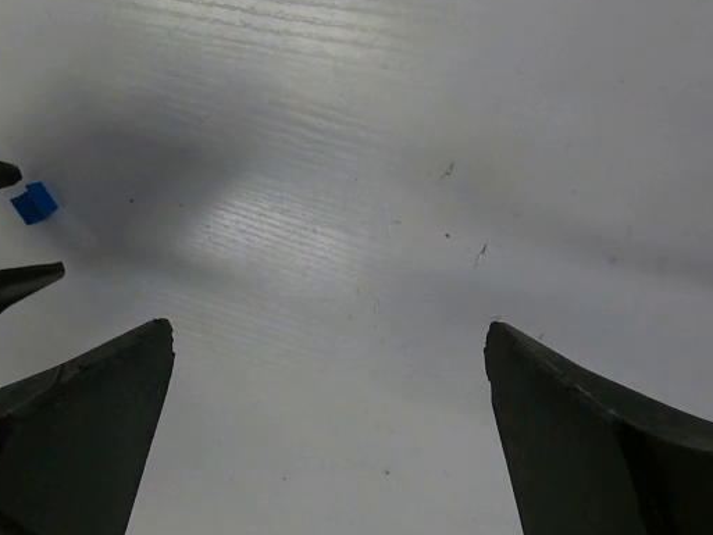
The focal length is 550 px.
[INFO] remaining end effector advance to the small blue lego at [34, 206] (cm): 11.8
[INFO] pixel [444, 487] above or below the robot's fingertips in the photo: below
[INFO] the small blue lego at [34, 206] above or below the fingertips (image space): above
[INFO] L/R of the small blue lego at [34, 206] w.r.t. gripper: left
